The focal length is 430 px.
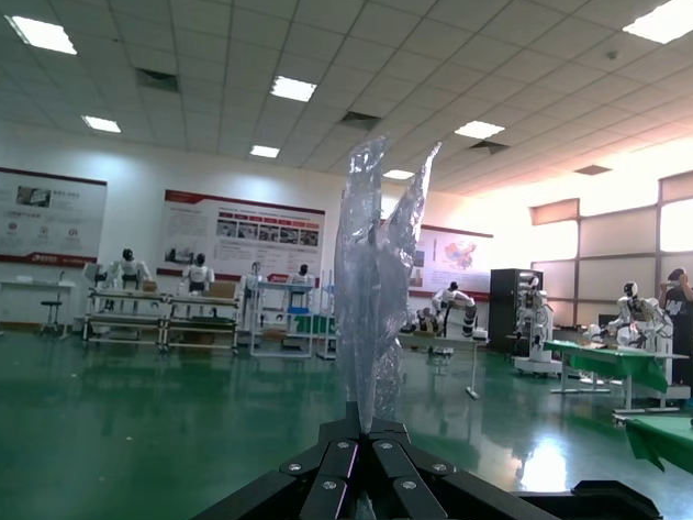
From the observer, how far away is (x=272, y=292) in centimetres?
737.0

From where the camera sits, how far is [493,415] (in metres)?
4.225

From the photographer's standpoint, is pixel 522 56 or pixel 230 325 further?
pixel 230 325

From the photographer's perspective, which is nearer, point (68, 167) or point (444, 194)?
point (68, 167)

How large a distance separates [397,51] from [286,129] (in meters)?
2.644

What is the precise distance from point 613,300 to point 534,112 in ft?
12.626

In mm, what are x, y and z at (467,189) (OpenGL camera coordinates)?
(2558, 1491, -9145)

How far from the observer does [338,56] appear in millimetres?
4888

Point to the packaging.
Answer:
(373, 294)

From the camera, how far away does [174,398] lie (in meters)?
3.965

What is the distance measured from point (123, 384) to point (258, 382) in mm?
1383

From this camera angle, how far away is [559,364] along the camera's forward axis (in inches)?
242.29

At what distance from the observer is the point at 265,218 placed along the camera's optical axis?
8.198m

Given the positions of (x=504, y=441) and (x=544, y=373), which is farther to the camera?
(x=544, y=373)

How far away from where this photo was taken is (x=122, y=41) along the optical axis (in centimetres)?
480.5

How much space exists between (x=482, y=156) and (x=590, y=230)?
2692 mm

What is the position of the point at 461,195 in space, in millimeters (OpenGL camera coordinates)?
(2500, 1407, -9367)

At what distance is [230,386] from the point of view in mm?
4596
